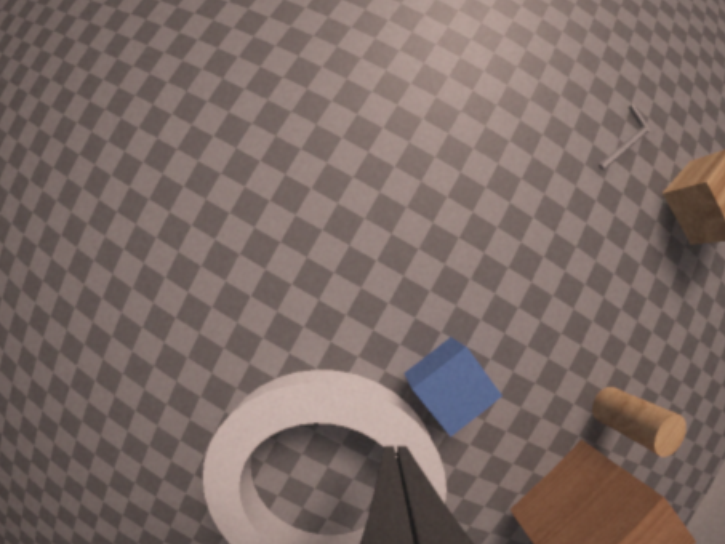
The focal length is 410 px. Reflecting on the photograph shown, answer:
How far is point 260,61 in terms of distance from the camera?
0.617 feet

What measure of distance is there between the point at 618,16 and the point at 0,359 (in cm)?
44.5

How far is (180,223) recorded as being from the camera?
7.35 inches

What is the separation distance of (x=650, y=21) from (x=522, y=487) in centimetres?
30.7

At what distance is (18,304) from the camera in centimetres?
18.3

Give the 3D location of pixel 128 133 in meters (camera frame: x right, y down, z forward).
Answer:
(-0.124, -0.073, 0.186)

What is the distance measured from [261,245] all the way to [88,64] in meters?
0.159

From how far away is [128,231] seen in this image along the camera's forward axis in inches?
7.31

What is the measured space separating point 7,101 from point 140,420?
22.1 centimetres

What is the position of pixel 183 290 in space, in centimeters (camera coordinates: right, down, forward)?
(-8.6, 0.9, 18.6)

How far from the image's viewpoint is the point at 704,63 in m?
0.196

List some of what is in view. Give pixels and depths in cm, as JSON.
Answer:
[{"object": "block", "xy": [452, 384], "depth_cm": 16.2}, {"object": "cube", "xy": [712, 199], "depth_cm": 15.8}, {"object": "cylinder", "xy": [640, 421], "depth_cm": 14.9}, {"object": "hex key", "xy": [629, 141], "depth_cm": 18.9}]

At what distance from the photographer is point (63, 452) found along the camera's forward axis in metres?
0.183

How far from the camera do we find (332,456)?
18.8 centimetres

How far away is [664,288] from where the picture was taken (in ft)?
0.634
